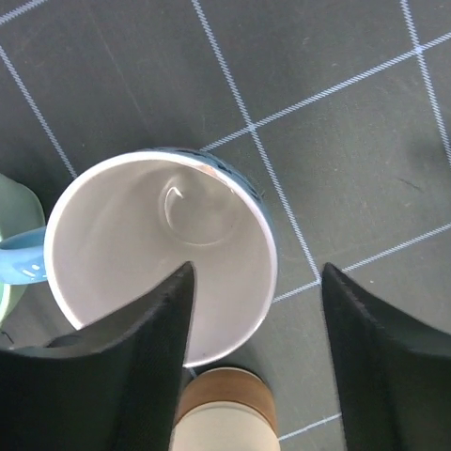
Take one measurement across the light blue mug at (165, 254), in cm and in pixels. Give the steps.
Physical span ≈ 8.2 cm
Edge pixels: (65, 191), (264, 317)
Span in the image = √((264 − 65)² + (317 − 191)²) = 236 px
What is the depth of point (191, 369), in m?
0.262
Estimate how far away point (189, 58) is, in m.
0.206
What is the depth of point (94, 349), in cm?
6.6
